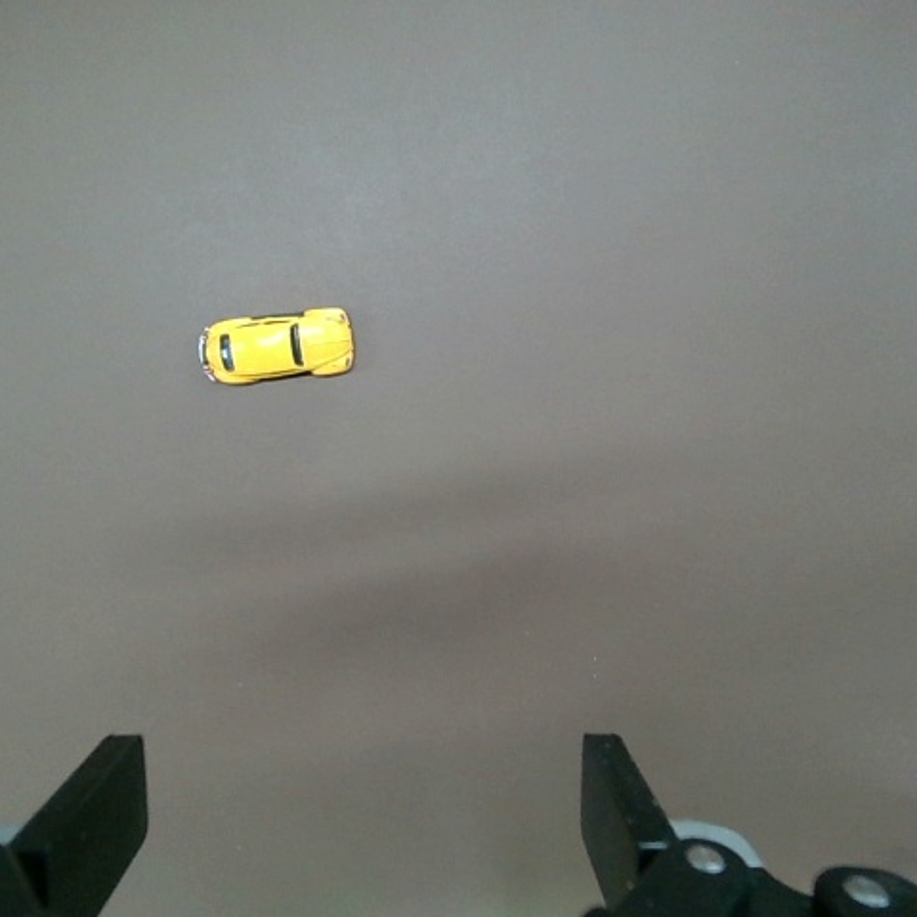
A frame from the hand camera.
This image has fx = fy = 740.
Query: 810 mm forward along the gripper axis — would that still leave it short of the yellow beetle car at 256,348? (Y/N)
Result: N
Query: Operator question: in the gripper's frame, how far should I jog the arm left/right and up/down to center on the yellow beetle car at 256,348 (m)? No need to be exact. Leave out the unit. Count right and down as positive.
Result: [-0.10, -0.11]
